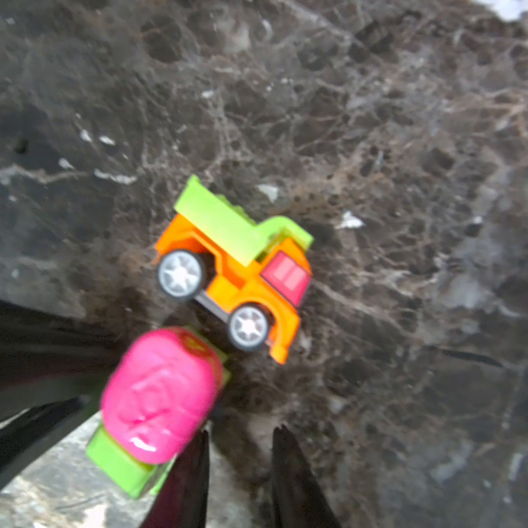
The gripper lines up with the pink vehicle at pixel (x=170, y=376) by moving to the left.
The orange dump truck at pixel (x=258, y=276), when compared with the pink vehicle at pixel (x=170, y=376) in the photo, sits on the right.
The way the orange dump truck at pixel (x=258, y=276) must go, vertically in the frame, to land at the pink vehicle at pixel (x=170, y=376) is down.
